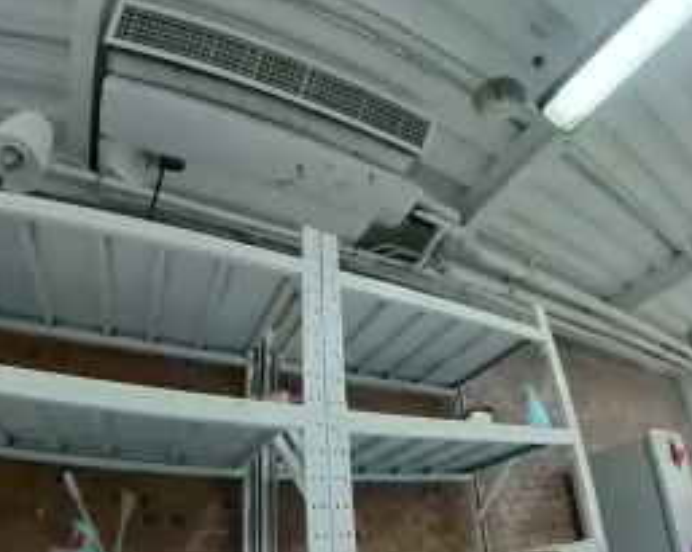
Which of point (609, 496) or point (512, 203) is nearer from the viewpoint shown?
point (609, 496)

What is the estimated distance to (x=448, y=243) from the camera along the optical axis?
2176mm

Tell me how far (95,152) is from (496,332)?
184.1 centimetres

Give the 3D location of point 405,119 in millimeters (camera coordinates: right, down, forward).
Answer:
(234, -649, 1677)

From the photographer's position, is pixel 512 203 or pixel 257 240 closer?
pixel 257 240

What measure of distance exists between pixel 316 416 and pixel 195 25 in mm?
1352

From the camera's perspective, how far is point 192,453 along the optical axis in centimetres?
112.0

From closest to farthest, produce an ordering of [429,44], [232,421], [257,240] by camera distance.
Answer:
[232,421]
[429,44]
[257,240]

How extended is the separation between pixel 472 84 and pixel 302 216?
3.202 ft

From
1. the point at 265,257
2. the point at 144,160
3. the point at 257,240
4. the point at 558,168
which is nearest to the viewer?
the point at 265,257

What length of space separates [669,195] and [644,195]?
0.648 ft

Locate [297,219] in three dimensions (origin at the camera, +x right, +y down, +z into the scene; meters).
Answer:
(-0.227, -0.268, 1.951)

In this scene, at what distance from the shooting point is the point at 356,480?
147.2 cm

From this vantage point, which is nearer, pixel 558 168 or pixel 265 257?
pixel 265 257

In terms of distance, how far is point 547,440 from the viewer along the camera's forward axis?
3.795ft

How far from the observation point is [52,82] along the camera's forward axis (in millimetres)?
1593

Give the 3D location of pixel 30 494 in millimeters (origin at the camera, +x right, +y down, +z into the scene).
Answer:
(-993, 611, 972)

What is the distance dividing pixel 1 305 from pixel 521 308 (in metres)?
2.631

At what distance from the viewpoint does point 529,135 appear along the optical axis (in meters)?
1.947

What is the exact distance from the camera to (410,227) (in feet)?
7.201

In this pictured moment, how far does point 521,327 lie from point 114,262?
53.82 inches

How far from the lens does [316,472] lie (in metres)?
0.778

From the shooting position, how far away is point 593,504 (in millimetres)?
1082
